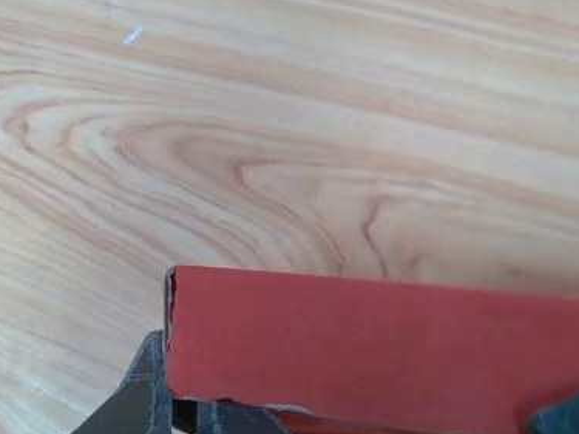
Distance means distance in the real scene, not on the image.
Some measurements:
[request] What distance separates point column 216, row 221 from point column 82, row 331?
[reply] about 2.0 in
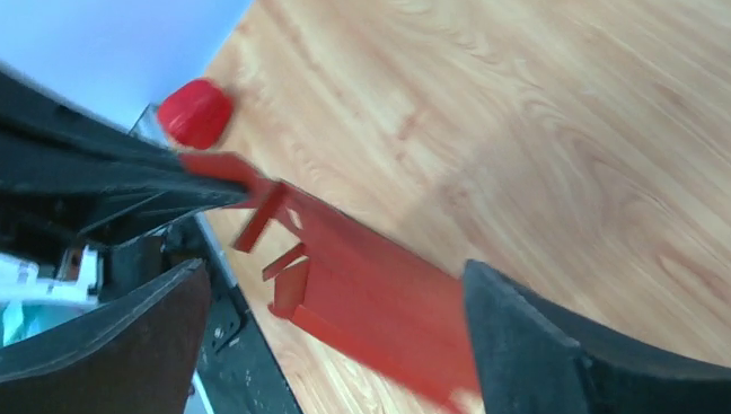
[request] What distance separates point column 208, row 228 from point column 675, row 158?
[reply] about 20.4 in
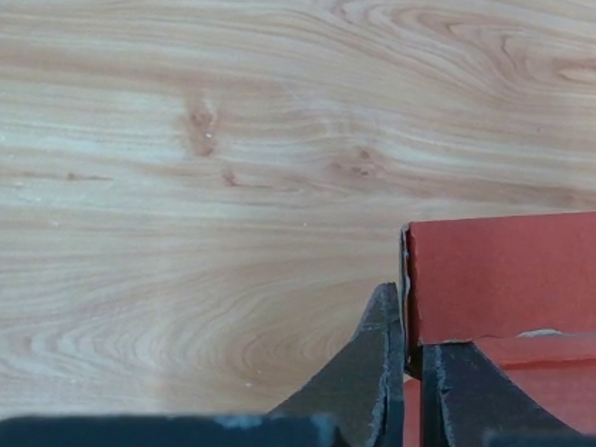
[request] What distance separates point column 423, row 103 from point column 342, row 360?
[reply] about 11.9 in
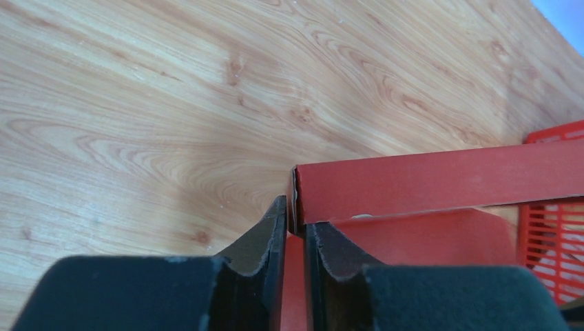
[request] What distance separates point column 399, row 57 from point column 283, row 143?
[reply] about 8.7 in
